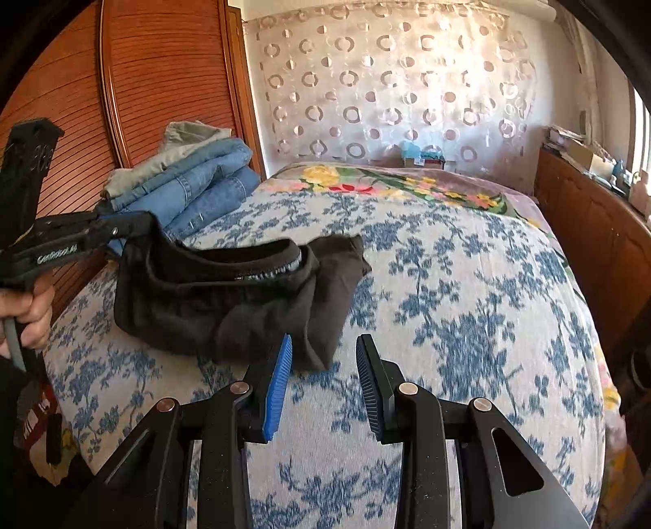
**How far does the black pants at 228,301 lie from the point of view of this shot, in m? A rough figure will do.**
0.17

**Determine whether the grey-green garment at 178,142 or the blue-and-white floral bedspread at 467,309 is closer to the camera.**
blue-and-white floral bedspread

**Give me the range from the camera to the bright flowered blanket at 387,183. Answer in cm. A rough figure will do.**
113

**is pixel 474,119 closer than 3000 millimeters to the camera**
Yep

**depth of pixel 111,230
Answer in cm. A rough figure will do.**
14

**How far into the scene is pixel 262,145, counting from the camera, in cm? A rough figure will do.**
211

